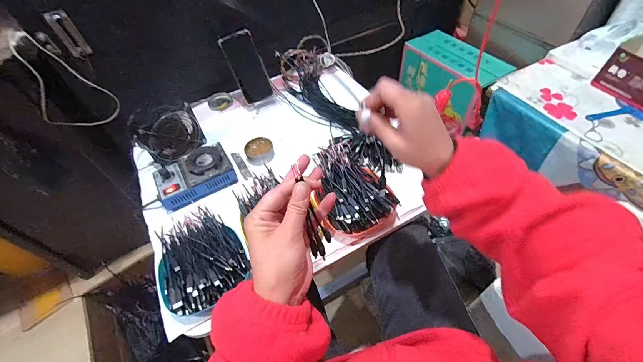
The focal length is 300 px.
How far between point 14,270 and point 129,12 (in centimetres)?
91.9

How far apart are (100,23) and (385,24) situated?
0.737 meters

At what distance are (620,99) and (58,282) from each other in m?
1.723

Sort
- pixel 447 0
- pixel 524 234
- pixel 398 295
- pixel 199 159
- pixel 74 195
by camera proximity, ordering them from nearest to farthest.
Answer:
pixel 524 234 → pixel 398 295 → pixel 199 159 → pixel 74 195 → pixel 447 0

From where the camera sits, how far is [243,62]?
74.1cm

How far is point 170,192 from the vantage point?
57.9 cm

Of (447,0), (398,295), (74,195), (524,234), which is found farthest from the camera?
(447,0)

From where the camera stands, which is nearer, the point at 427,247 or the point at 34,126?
the point at 427,247

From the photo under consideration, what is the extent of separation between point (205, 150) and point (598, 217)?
2.014 feet

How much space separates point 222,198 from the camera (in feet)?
1.835

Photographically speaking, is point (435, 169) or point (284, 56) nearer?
point (435, 169)

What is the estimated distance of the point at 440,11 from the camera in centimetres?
101.0

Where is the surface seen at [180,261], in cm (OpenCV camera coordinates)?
(-22.5, 12.8, 47.7)

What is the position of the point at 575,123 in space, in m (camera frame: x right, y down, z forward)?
(0.544, -0.122, 0.643)

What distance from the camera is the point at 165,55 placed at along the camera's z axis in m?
0.749

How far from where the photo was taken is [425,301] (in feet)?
1.635

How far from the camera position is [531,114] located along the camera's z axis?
675 millimetres

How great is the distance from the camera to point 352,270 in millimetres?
1016

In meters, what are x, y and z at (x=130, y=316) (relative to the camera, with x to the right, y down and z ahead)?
(-0.536, 0.381, 0.843)

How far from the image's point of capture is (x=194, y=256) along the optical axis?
47.9 centimetres

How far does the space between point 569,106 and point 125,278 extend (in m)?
1.201

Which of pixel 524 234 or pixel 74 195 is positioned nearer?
pixel 524 234

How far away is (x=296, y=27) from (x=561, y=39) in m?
0.725
